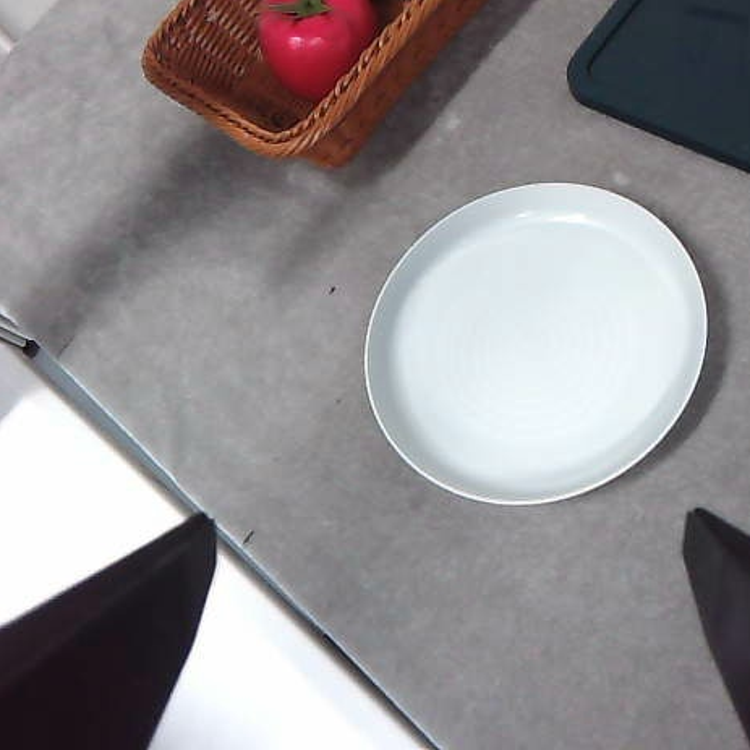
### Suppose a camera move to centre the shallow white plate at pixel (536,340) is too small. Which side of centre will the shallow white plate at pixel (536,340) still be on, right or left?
right

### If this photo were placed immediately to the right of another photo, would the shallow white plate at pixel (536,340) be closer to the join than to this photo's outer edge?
no

